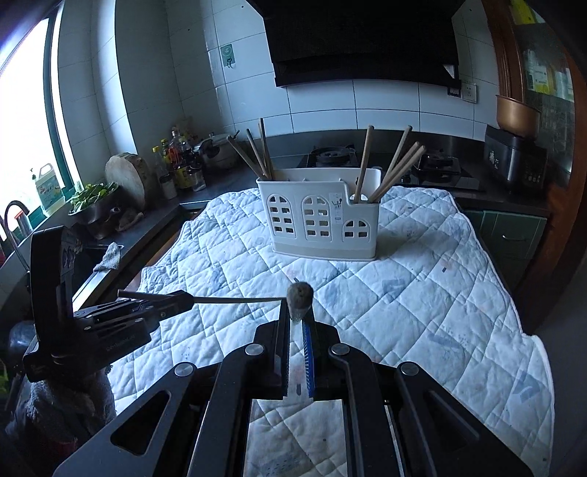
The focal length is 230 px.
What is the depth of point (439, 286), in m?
0.298
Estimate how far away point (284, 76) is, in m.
0.829
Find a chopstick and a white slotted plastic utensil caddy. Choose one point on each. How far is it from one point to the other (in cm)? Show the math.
Chopstick: pixel (357, 192), depth ~ 30.6 cm
White slotted plastic utensil caddy: pixel (312, 217), depth ~ 35.1 cm
Offset in the image plane ~ 6.9 cm
Depth offset = 35.1 - 30.6 = 4.5 cm
Straight-line distance = sqrt(offset in the image plane**2 + depth offset**2) = sqrt(6.9**2 + 4.5**2) = 8.2 cm
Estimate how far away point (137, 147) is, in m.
0.814
